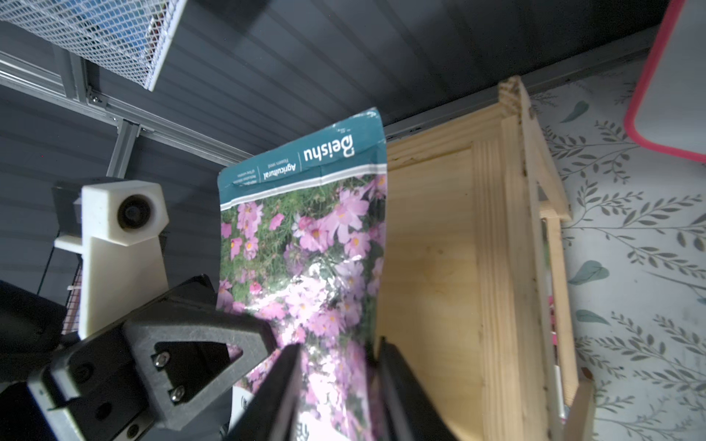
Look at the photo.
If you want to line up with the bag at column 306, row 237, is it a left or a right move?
left
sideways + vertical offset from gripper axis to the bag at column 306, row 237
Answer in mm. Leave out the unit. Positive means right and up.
(-18, 27)
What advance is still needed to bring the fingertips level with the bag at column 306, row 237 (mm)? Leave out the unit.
38
